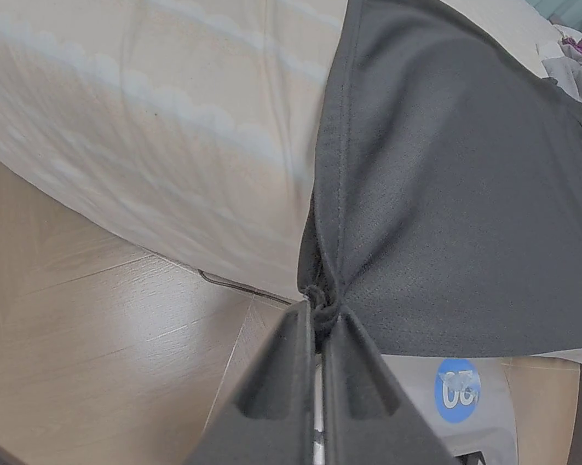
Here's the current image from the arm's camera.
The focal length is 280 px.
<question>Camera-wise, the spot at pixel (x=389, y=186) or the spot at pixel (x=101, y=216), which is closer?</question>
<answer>the spot at pixel (x=389, y=186)</answer>
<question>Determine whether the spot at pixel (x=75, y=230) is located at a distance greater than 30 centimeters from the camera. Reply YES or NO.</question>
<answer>YES</answer>
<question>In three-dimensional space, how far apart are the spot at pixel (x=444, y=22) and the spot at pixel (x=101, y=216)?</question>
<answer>50.7 centimeters</answer>
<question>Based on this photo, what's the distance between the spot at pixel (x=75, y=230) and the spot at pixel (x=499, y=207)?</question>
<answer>64.8 centimeters</answer>
